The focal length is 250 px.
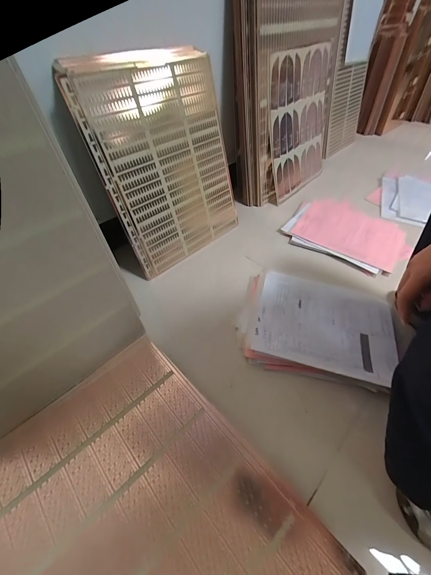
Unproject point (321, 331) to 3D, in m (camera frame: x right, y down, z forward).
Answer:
(0.235, 0.098, 0.558)

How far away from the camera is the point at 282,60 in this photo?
0.723 m

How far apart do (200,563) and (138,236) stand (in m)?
0.580

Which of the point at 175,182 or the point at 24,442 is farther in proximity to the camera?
the point at 175,182

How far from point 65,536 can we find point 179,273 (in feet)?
1.719

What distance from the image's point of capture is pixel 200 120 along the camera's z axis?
0.618 meters

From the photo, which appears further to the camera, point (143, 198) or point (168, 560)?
point (143, 198)

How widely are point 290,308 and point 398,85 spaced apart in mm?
1758

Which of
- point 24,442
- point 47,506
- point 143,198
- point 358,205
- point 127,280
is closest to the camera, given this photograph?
point 47,506

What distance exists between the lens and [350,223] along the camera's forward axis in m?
0.850

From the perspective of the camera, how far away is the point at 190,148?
624mm

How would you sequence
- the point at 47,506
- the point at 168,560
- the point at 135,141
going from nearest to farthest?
1. the point at 168,560
2. the point at 47,506
3. the point at 135,141

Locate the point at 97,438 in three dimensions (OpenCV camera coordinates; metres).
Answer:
(-0.200, 0.255, 0.426)

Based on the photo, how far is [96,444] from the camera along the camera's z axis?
16.53 inches

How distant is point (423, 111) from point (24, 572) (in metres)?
2.669

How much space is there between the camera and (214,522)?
1.159 feet

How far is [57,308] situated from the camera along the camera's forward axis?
404 mm

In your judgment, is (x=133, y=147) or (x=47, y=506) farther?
(x=133, y=147)

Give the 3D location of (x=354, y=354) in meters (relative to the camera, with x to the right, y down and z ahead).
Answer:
(0.290, 0.140, 0.528)

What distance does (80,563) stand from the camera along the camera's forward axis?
33.2 cm

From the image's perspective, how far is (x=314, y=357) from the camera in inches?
20.13

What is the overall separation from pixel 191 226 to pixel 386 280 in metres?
0.561

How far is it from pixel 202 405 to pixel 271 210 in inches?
28.35
